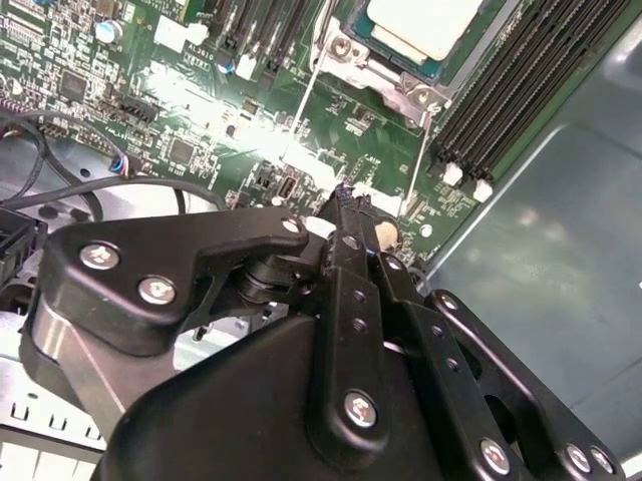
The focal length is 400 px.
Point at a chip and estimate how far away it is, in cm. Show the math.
Position in the image: (72, 89)
Edge pixels: (61, 83), (86, 90)
Size in the image = √((86 - 61)² + (90 - 83)²) = 26 px
Real size ≈ 1.2 cm
Distance from the camera = focal length × real size / size in the image = 400 × 1.2 / 26 = 18.5 cm
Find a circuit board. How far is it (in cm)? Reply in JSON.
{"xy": [152, 79], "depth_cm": 19.4}
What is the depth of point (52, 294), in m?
0.066
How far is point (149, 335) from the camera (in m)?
0.066
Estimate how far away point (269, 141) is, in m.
0.212
